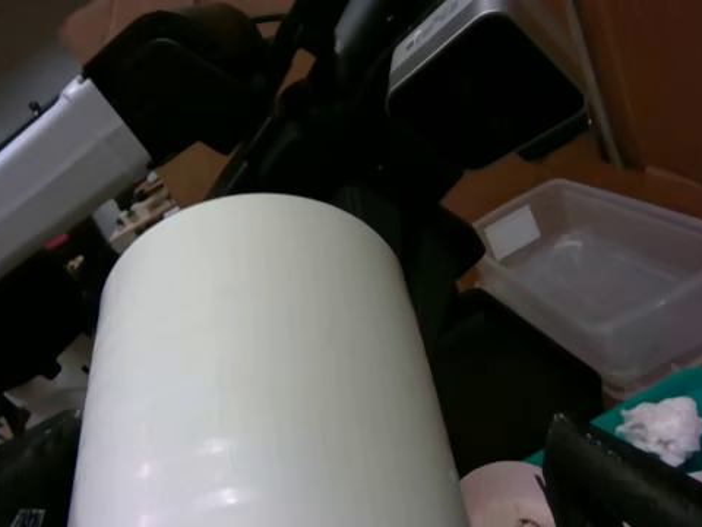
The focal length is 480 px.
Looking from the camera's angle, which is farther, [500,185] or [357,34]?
[500,185]

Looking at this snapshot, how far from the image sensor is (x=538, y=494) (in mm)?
445

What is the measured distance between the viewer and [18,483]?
6.9 cm

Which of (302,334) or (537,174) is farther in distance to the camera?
(537,174)

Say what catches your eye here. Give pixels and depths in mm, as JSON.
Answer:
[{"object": "crumpled napkin", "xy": [660, 429], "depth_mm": 450}]

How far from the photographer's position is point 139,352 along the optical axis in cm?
8.0

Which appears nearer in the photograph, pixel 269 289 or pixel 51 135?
pixel 269 289

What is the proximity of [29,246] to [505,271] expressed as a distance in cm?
53.1

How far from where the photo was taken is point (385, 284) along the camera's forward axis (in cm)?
9.9

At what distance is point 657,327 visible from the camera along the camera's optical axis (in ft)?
1.61

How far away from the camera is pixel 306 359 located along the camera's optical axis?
0.08 meters

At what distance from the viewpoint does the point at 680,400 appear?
464 millimetres

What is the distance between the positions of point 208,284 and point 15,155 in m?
0.23

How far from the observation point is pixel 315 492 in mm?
65

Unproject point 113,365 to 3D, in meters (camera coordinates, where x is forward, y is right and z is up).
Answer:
(0.082, -0.043, -0.018)

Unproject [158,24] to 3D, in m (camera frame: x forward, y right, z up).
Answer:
(0.199, -0.084, 0.104)

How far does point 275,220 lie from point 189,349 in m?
0.03

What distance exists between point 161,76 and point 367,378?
0.612ft
